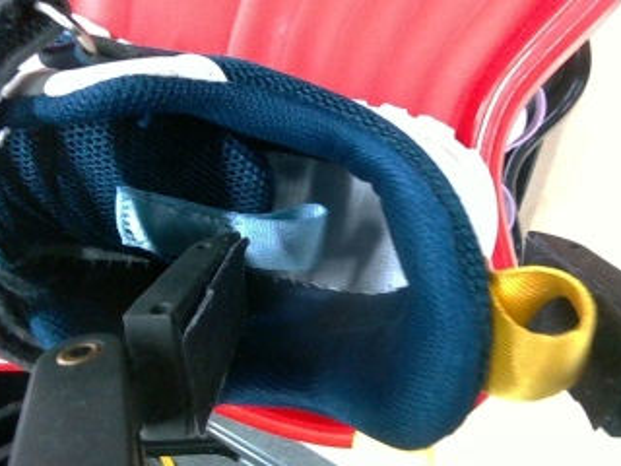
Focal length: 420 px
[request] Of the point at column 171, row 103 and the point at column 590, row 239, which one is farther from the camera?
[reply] The point at column 590, row 239, by depth.
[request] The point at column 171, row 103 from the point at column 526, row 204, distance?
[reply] About 41.7 cm apart.
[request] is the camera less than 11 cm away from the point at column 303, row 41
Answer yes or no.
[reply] no
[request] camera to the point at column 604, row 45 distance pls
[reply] That's 38.3 cm.
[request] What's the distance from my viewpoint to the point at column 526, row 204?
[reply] The depth is 42.6 cm.
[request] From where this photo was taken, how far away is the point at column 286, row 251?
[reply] Its depth is about 11.5 cm.
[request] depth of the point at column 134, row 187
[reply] Roughly 11.3 cm from the viewpoint.
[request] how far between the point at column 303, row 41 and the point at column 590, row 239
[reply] That's roughly 38.4 cm.
